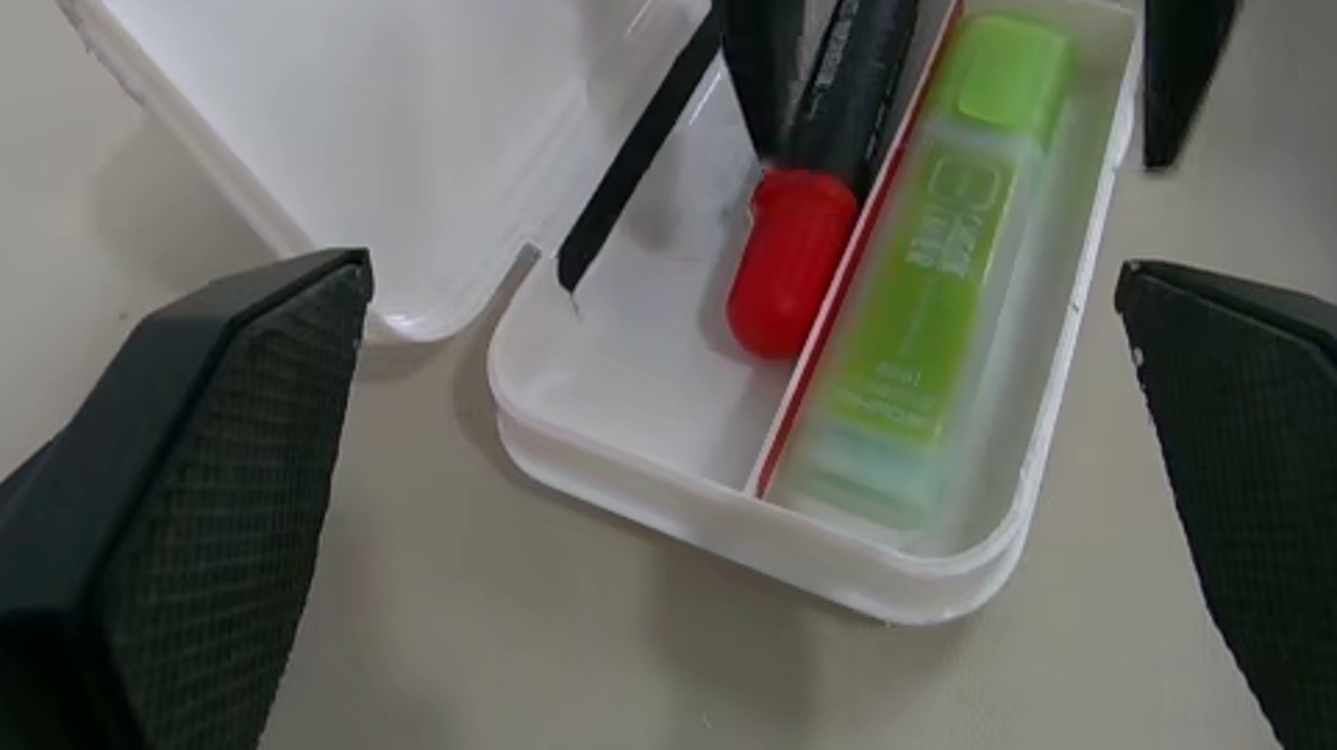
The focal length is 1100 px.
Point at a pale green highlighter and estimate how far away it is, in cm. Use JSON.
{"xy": [876, 448], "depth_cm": 16.8}
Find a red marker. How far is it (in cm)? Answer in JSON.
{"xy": [807, 201], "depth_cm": 19.8}
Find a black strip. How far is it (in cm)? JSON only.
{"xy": [685, 76], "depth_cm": 23.3}
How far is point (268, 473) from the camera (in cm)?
7.7
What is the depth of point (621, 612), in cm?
15.4
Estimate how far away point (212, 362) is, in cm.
7.2
